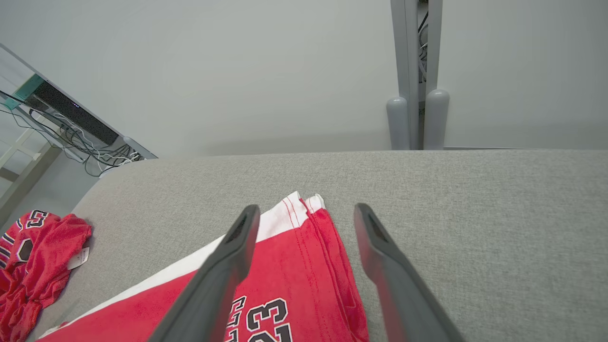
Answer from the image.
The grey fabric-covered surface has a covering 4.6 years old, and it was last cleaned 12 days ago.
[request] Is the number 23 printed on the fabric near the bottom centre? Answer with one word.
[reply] Yes
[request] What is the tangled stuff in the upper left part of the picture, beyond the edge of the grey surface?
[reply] It is a tangle of cables.
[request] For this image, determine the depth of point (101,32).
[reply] 499 mm
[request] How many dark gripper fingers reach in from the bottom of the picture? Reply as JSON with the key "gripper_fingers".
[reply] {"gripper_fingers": 2}
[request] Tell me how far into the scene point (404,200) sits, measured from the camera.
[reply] 230 mm
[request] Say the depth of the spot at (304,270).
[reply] 212 mm
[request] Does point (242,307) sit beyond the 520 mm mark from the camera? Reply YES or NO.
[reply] NO
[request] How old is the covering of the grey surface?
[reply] 4.6 years old
